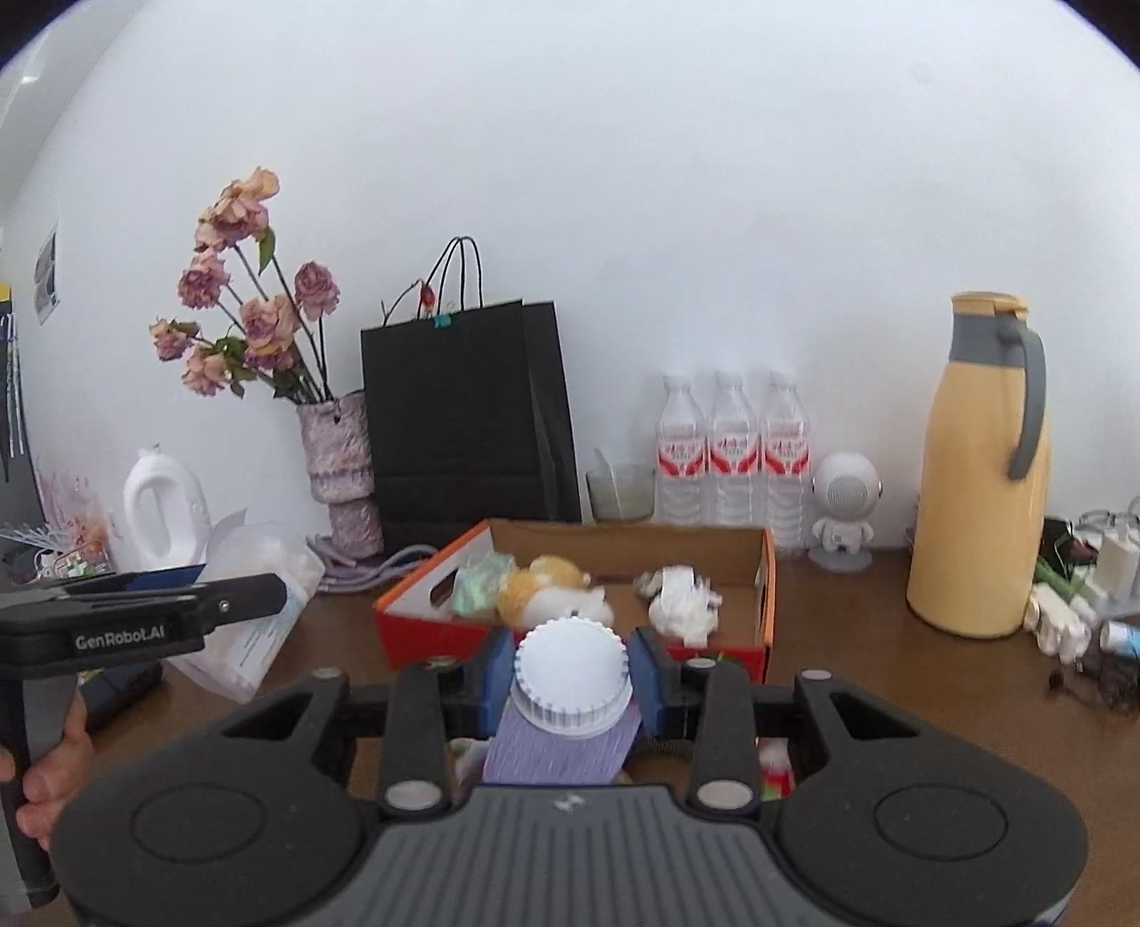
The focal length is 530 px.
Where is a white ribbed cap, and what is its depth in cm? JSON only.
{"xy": [571, 687], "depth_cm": 12.2}
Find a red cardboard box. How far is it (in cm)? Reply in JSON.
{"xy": [417, 625], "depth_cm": 41.6}
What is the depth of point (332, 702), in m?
0.077
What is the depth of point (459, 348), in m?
0.587
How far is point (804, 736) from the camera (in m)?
0.076
